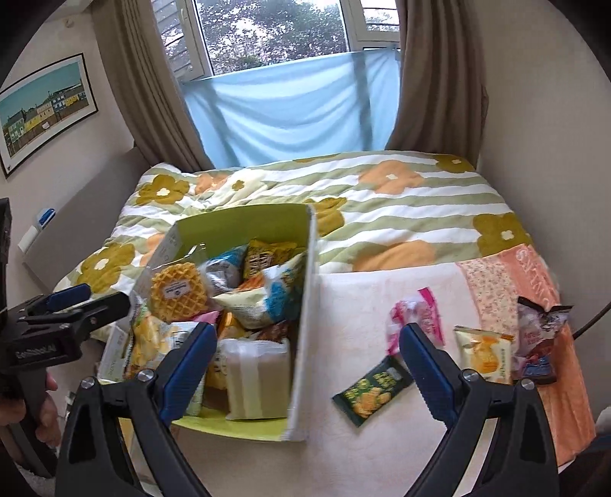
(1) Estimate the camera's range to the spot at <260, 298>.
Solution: about 26.5 centimetres
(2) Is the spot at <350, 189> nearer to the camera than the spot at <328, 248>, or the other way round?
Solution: the spot at <328, 248>
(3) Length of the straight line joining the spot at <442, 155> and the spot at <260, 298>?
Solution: about 120.3 centimetres
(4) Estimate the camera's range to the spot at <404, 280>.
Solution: about 35.1 centimetres
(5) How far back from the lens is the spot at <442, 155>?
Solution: about 97.2 centimetres
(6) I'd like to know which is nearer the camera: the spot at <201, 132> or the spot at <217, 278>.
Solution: the spot at <217, 278>
